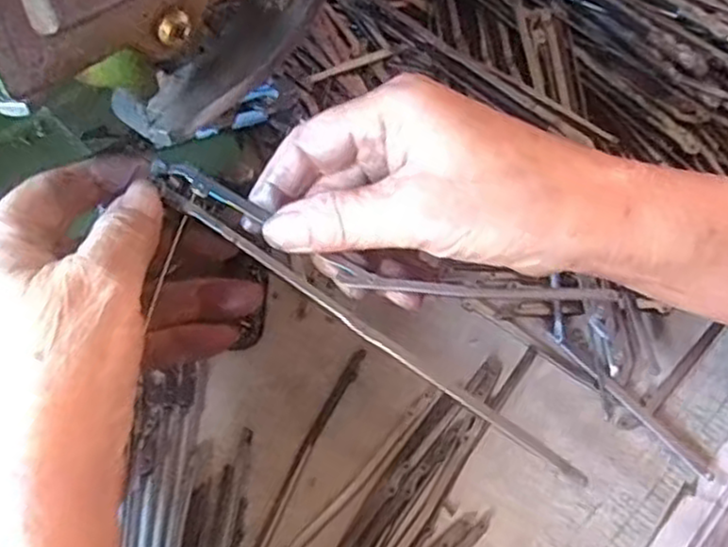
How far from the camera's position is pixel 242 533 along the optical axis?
25.9cm

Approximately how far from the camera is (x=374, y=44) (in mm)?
386

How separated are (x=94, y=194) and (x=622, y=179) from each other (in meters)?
0.178

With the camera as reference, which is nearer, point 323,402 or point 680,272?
point 680,272

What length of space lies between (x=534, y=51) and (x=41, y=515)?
29.4 cm

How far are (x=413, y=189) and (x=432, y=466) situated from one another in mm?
104

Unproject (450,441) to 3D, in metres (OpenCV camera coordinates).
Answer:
(0.032, 0.063, 0.275)

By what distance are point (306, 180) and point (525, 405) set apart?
122mm

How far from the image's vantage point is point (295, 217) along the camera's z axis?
25.4 centimetres

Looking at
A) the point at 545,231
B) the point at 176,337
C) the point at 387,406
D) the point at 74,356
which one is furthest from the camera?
the point at 387,406

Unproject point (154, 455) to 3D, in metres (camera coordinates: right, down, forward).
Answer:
(-0.078, 0.068, 0.273)

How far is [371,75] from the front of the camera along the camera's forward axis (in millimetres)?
377

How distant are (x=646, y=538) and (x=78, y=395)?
0.645ft

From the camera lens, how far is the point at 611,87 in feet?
1.135

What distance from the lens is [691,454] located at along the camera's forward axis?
0.277m

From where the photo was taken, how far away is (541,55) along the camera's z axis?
35.5 cm

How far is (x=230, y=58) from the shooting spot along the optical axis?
25.7 centimetres

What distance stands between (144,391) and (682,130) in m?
0.257

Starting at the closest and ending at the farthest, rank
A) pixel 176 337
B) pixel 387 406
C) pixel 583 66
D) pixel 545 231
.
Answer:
pixel 545 231 < pixel 176 337 < pixel 387 406 < pixel 583 66

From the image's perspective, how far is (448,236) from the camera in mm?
231

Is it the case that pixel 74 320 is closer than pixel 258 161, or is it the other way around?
pixel 74 320

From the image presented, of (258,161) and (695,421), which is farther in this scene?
(258,161)

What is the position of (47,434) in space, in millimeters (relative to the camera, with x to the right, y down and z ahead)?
(-76, 38, 176)
